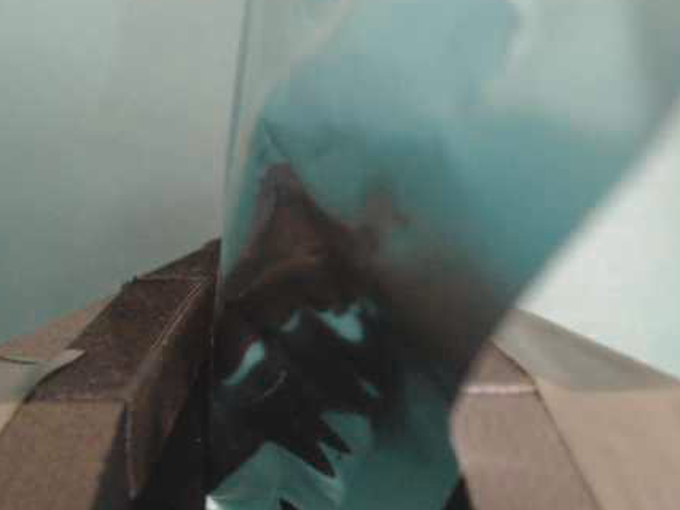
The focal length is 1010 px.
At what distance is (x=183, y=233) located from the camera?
0.167 m

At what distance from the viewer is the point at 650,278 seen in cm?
17.5

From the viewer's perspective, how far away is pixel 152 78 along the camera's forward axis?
0.181 metres

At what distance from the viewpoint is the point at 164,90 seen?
180 millimetres

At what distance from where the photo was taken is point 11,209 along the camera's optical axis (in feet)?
0.546

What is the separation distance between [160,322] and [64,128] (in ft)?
0.232

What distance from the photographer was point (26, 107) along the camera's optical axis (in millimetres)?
176

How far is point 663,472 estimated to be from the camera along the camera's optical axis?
0.084 metres

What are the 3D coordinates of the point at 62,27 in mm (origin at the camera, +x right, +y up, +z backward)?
(-51, 42, -185)

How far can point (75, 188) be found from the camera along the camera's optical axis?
0.169m

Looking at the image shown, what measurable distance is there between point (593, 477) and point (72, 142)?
0.388 ft

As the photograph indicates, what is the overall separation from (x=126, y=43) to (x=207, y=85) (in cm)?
1.8

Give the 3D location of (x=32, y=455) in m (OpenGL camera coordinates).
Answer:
(-0.027, -0.017, -0.088)

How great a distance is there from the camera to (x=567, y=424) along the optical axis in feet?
0.298

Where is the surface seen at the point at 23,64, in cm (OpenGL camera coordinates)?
(-5.7, 3.4, -18.0)

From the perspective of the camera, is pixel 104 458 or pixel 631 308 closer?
pixel 104 458

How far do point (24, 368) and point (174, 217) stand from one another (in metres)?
0.069

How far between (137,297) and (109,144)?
0.057 m
